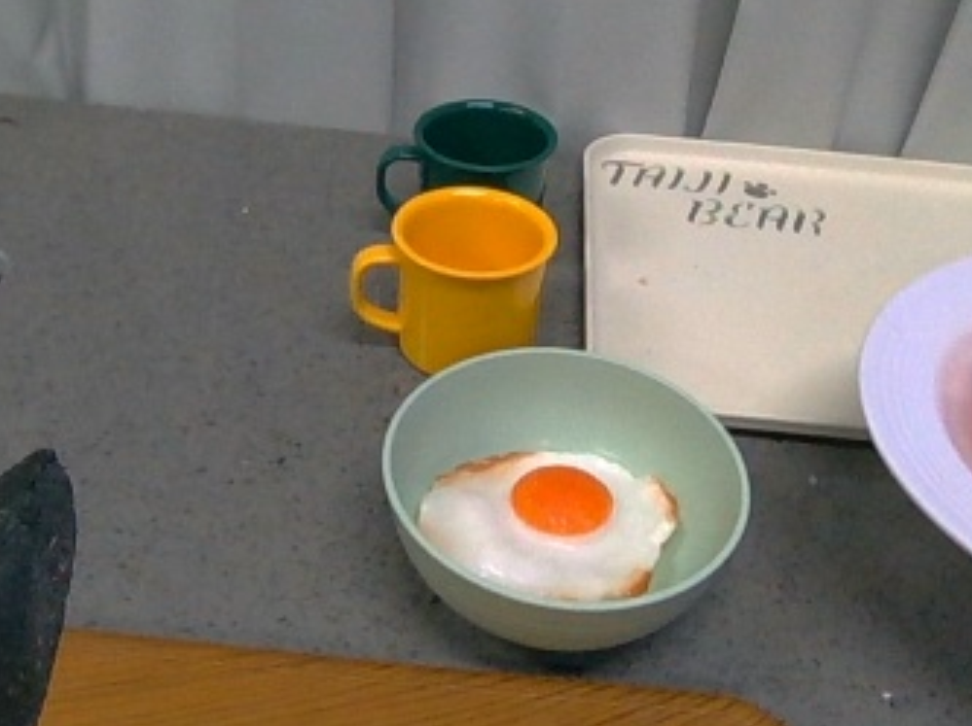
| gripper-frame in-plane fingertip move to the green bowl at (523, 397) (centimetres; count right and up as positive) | [2.4, -21.6] |
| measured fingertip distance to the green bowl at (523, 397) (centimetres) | 38.3 |
